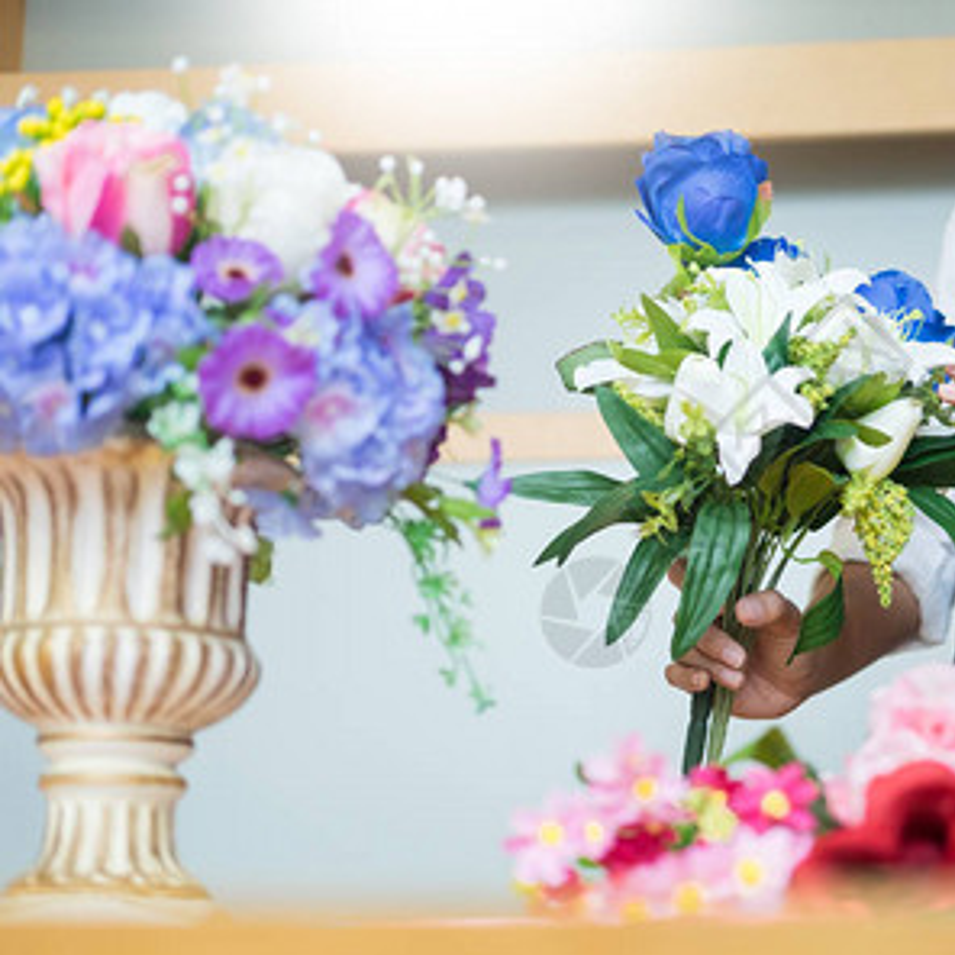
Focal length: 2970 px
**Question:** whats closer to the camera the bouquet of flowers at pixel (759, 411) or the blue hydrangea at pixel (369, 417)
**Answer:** The blue hydrangea

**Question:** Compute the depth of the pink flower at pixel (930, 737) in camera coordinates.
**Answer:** 1.57 m

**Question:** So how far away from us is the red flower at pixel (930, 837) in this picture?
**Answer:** 1.47 m

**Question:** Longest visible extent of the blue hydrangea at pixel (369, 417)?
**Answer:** 0.12 m

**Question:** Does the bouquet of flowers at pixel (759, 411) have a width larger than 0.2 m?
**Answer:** Yes

